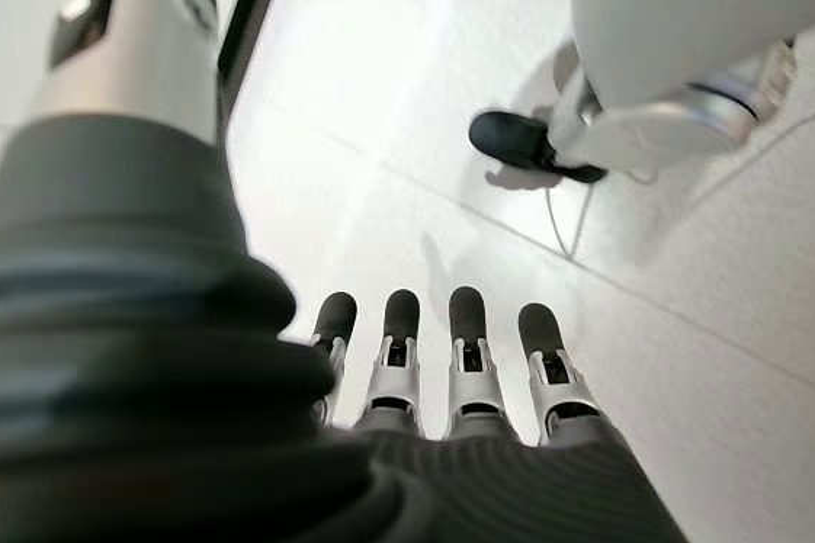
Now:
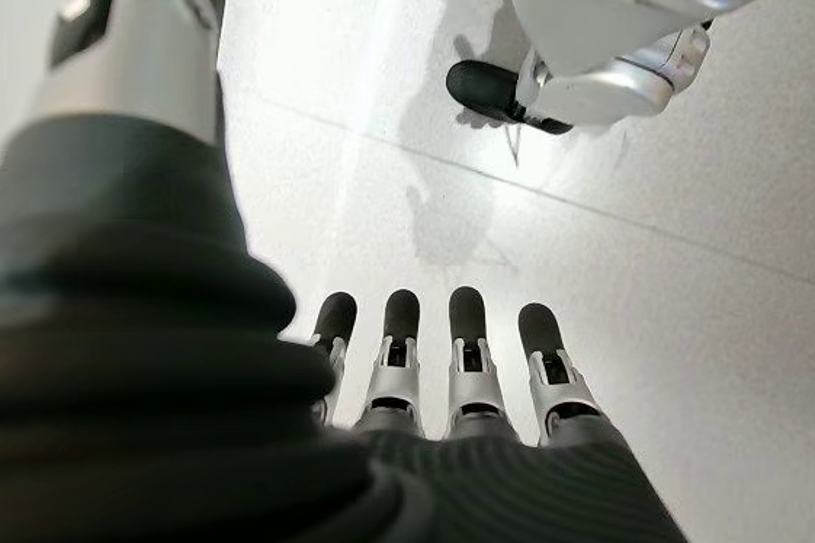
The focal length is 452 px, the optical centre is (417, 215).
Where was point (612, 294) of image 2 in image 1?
[624, 382]
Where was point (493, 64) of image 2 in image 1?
[519, 115]
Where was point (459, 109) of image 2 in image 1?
[480, 154]
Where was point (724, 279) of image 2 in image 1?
[755, 388]
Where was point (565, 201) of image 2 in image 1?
[583, 267]
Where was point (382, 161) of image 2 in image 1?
[394, 193]
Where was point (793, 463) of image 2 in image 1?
out of view
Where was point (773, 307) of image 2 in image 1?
[810, 430]
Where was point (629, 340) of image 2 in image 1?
[638, 441]
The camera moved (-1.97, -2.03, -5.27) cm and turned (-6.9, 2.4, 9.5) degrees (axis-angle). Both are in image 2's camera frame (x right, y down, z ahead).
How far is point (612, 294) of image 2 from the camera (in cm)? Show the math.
In image 1: (624, 382)
Lens distortion: small
Without the rotation = (624, 382) rotated by (6.9, -2.4, -9.5) degrees = (615, 288)
Shift in y = 288 - 294 = -6 px, too small to triangulate
Depth ≈ 75.7 cm
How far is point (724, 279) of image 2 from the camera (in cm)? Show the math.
In image 1: (755, 388)
Lens distortion: too large to triangulate
Depth ≈ 72.4 cm
